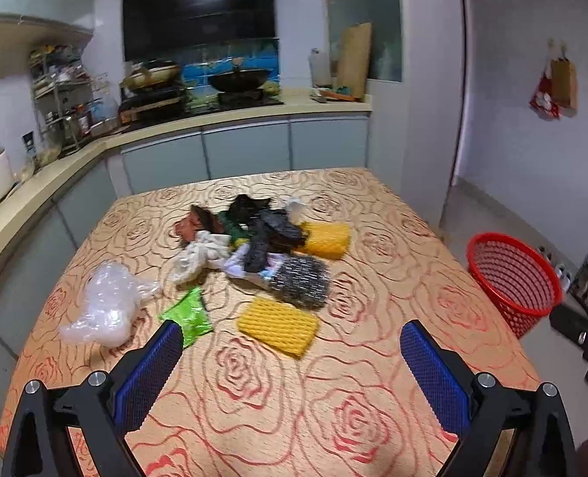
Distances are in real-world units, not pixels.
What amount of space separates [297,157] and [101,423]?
118.4 cm

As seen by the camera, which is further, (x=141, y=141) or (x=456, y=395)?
(x=141, y=141)

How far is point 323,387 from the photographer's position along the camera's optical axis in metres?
0.213

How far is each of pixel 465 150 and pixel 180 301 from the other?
262.9cm

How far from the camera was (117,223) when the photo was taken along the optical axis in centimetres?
47.9

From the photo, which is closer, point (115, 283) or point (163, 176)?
point (115, 283)

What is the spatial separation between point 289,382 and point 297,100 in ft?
4.224

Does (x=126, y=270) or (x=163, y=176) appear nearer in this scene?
(x=126, y=270)

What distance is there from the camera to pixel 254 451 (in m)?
0.162

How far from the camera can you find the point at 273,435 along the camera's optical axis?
17.5 centimetres

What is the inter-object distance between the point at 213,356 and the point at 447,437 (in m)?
0.238

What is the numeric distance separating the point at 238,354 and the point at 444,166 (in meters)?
1.186

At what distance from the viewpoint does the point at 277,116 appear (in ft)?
3.386

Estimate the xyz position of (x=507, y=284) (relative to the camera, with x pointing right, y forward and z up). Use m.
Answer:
(0.442, 0.418, -0.090)

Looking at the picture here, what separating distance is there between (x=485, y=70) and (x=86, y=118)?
282.1 centimetres

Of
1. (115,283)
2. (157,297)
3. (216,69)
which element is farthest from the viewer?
(216,69)

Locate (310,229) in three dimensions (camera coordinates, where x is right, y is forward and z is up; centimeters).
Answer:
(2.4, 39.3, 1.3)

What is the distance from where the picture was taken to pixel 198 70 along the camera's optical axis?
125.3 cm

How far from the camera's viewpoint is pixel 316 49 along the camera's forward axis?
133.1 cm

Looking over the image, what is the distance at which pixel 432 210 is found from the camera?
3.899 feet

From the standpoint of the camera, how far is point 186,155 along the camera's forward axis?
100.9 centimetres

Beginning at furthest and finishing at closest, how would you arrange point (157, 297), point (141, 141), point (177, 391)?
1. point (141, 141)
2. point (157, 297)
3. point (177, 391)

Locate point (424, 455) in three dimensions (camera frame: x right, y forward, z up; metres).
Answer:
(0.109, 0.145, -0.177)
